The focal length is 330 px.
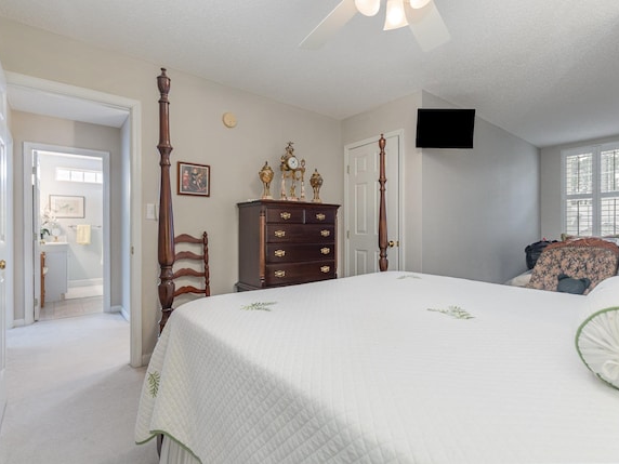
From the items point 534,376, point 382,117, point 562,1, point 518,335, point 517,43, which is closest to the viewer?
point 534,376

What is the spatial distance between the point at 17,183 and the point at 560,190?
7.56 m

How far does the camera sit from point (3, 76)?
1844mm

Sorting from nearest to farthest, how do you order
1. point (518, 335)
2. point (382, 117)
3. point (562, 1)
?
1. point (518, 335)
2. point (562, 1)
3. point (382, 117)

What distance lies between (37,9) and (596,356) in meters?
3.05

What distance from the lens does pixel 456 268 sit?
3751 mm

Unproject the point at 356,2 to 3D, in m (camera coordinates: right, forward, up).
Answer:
(0.22, 1.54, 1.07)

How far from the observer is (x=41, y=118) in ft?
12.0

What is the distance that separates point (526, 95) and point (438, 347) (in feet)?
12.0

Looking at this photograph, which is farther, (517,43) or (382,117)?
(382,117)

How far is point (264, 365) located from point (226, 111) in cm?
279

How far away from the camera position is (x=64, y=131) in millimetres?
3789

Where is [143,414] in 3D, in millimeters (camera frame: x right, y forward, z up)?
(-644, 1262, -709)

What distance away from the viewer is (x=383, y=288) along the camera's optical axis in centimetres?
164

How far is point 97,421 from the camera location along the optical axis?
1788 mm

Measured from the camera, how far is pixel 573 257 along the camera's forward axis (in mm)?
2962

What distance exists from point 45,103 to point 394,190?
146 inches

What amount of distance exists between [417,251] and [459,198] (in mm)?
966

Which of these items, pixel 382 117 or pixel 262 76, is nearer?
pixel 262 76

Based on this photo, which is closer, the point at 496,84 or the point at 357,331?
the point at 357,331

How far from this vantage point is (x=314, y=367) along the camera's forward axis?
2.41 ft

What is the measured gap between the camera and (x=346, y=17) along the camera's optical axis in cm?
166

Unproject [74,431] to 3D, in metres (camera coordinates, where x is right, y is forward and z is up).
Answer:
(-1.24, 1.70, -1.05)
